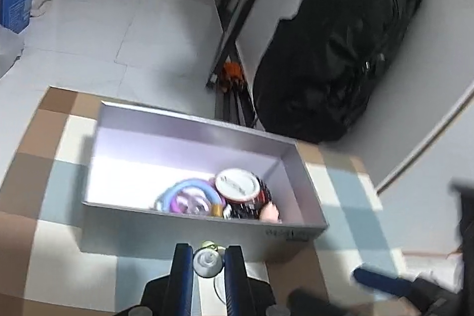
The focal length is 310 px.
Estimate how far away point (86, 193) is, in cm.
16.9
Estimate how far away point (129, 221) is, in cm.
18.2
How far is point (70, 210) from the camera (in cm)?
22.4
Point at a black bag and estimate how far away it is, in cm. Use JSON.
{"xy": [324, 62], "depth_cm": 48.6}
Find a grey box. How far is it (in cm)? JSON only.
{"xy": [144, 150], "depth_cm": 26.7}
